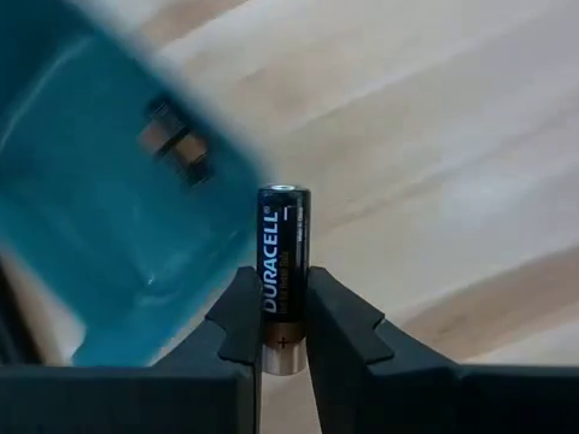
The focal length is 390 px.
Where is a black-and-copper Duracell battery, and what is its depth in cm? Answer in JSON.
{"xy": [285, 199], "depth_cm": 9.2}
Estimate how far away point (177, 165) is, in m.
0.26
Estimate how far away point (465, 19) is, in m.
0.23
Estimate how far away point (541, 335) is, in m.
0.24
